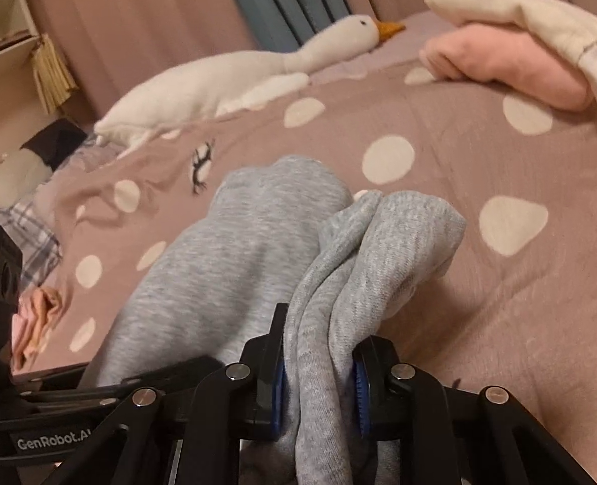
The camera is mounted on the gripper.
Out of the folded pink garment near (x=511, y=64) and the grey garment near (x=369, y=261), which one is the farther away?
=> folded pink garment
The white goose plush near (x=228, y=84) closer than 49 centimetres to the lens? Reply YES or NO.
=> NO
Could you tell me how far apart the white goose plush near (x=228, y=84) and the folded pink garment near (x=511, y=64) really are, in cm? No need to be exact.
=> 57
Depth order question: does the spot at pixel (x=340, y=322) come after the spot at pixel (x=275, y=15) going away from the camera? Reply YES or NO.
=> NO
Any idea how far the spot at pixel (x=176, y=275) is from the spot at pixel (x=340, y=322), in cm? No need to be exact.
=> 9
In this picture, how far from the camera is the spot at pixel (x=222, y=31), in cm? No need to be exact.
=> 102
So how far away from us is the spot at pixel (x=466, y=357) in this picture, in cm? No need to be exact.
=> 17
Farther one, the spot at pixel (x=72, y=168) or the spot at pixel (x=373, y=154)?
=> spot at pixel (x=72, y=168)
